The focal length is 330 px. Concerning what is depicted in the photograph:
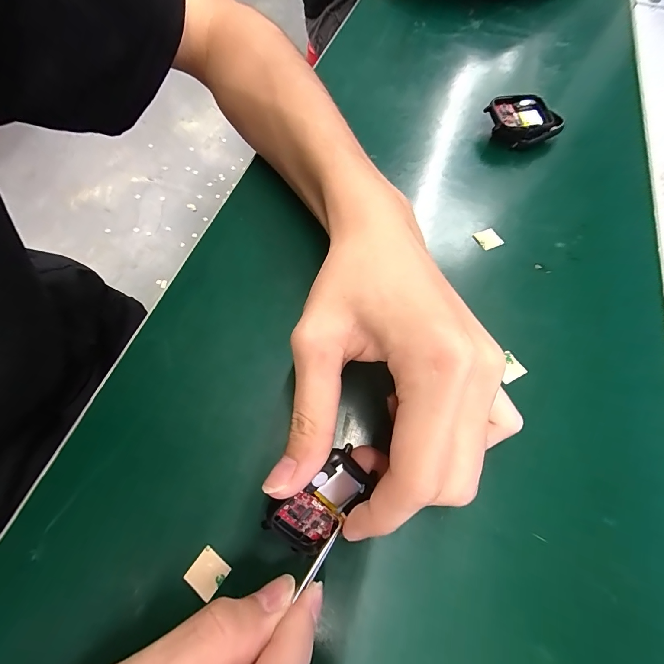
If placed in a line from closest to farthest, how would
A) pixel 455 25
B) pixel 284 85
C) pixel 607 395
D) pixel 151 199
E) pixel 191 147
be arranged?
pixel 607 395 → pixel 284 85 → pixel 455 25 → pixel 151 199 → pixel 191 147

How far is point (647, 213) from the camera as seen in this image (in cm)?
25.5

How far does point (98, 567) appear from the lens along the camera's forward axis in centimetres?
14.6

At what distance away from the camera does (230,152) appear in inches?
53.99

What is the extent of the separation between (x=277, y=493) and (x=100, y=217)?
56.92 inches

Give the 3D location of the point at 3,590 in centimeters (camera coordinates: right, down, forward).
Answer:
(-14.9, 11.7, 14.4)

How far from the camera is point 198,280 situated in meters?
0.22

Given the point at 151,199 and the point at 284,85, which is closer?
the point at 284,85

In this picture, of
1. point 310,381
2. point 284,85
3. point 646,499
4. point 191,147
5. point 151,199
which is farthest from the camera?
point 191,147

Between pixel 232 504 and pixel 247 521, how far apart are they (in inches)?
0.42

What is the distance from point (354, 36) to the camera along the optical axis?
363 mm

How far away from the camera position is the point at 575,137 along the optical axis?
0.30 metres

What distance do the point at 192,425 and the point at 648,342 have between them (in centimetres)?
26.0

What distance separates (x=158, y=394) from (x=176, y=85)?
1937mm

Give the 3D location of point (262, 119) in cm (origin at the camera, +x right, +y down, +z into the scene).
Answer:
(-5.0, -14.9, 23.0)

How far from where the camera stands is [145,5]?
21.2cm

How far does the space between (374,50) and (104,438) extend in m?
0.42

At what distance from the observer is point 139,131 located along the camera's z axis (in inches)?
55.27

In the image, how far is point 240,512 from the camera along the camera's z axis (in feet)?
0.52

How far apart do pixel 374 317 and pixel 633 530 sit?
0.16 meters

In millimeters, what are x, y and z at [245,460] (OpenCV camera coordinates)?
(-45, 66, 170)

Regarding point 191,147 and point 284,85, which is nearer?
point 284,85

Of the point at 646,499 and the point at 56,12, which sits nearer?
the point at 646,499
